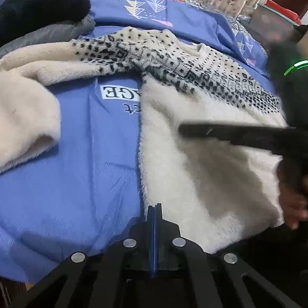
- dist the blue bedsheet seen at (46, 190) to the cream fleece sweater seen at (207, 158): 180mm
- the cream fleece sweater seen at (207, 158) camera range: 195mm
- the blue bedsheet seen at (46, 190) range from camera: 126mm
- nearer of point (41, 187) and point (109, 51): point (41, 187)
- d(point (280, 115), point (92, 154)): 493mm
